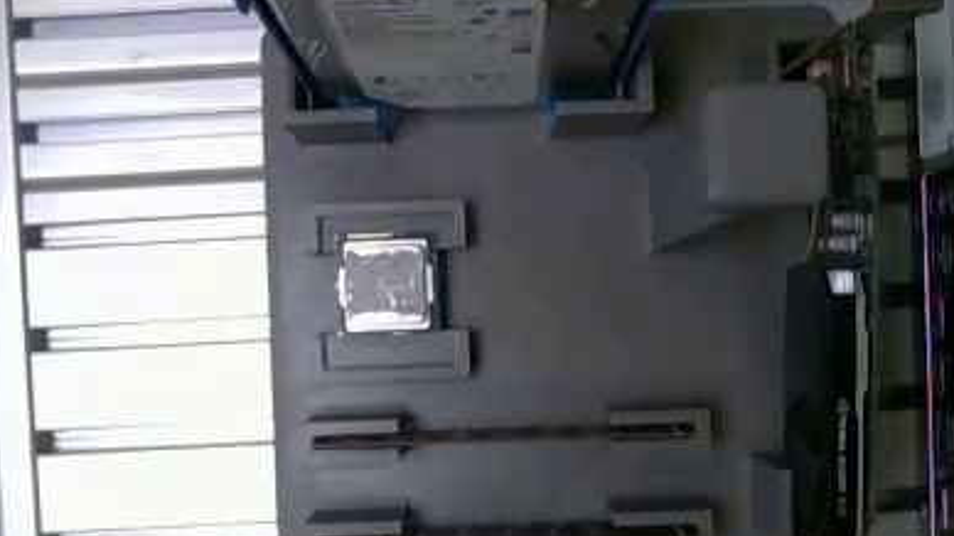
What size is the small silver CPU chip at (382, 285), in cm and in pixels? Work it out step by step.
Real size ≈ 3.4 cm
Opposite edges: (337, 287), (433, 283)
Size in the image = √((433 - 337)² + (287 - 283)²) = 96 px
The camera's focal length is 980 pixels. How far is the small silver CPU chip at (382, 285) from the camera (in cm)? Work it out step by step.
Depth = focal length × real size / size in the image = 980 × 3.4 / 96 = 34.7 cm
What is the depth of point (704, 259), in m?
0.362
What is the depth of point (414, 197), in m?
0.361
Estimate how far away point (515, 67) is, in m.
0.309
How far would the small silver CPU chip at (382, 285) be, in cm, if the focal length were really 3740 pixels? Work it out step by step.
Depth = focal length × real size / size in the image = 3740 × 3.4 / 96 = 132.5 cm
